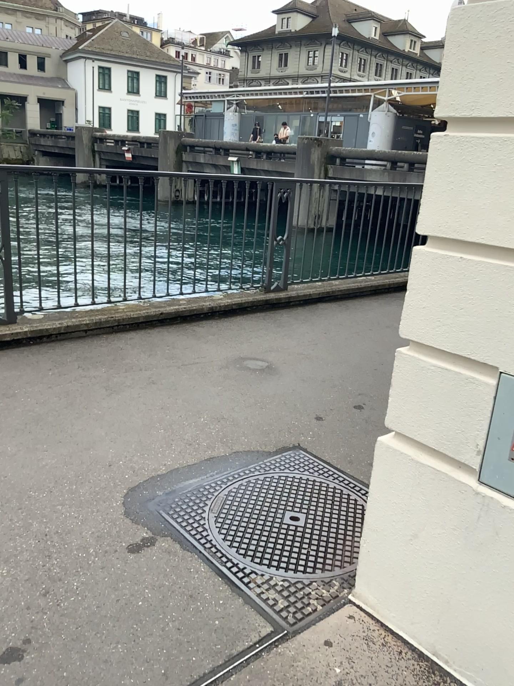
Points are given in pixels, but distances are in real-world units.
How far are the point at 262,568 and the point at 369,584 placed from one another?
1.19 ft

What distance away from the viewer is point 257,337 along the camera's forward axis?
428cm

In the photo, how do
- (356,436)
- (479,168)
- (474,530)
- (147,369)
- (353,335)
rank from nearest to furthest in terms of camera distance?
(479,168) < (474,530) < (356,436) < (147,369) < (353,335)

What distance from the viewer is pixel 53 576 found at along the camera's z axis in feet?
5.92

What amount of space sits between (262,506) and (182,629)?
68cm

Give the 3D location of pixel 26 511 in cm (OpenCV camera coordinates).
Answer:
(-84, 65, 211)

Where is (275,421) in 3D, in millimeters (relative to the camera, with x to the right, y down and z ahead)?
(104, 448, 3004)

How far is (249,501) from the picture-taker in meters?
2.28

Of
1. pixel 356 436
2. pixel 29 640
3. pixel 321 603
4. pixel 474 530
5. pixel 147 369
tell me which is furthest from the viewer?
pixel 147 369

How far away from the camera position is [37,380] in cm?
324

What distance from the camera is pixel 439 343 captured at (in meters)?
1.46

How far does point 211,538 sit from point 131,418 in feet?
3.34

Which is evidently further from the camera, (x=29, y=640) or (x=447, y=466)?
(x=29, y=640)

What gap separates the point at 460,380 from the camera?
142cm

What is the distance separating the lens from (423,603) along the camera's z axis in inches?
62.6

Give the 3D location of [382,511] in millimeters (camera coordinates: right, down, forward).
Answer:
(370, 514, 1665)

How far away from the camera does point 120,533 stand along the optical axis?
2037 millimetres

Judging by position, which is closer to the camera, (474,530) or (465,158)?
(465,158)

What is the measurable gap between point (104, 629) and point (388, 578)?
83 centimetres

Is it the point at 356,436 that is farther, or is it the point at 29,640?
the point at 356,436

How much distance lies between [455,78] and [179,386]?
2.36 meters

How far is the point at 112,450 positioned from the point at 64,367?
3.49 ft

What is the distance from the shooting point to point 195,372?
3533 mm
